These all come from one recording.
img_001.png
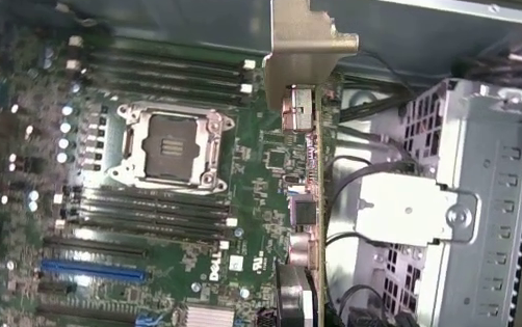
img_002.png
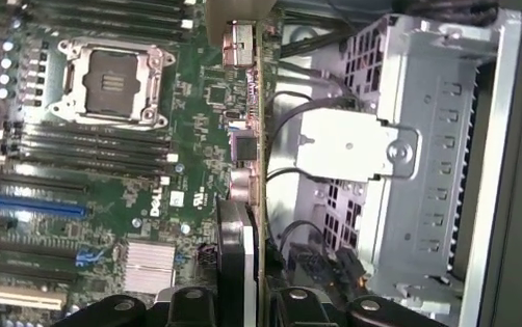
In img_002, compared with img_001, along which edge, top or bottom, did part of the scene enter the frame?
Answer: bottom
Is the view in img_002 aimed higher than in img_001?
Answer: no
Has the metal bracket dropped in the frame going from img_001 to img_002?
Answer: no
